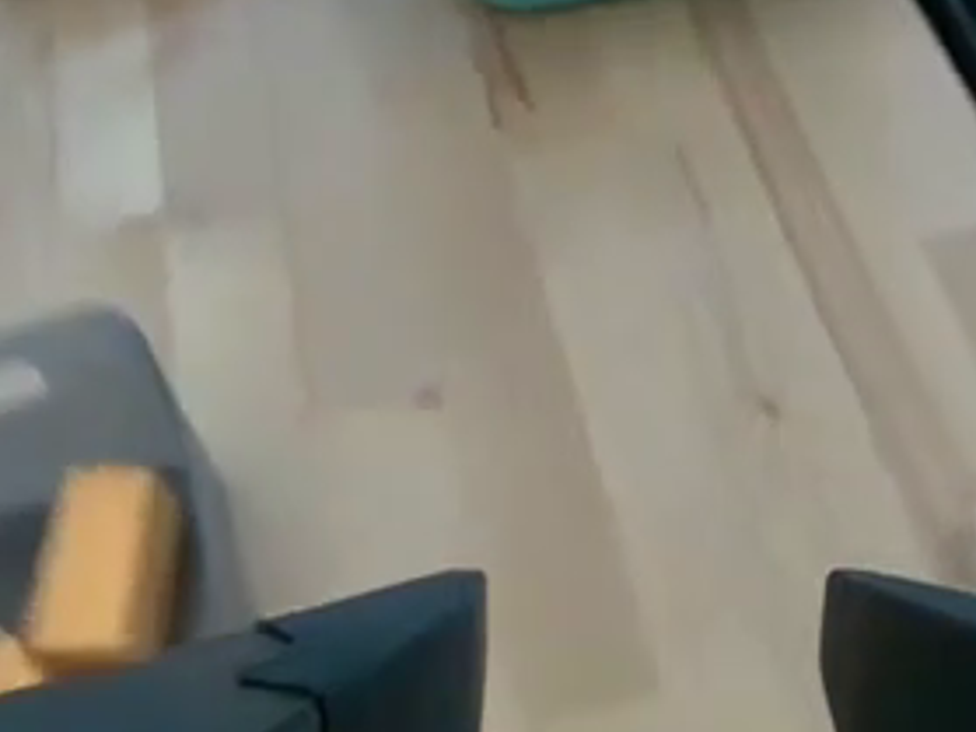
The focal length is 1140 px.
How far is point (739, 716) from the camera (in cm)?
35.2
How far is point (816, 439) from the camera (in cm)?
39.7
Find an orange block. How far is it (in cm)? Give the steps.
Position in the image: (99, 628)
Edges: (41, 560), (172, 582)
Apparent span = √((172 - 41)² + (582 - 560)²) = 133 px
Actual span ≈ 4.1 cm
Depth = focal length · actual span / apparent span = 1140 · 4.1 / 133 = 35.1 cm
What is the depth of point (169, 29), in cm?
52.5
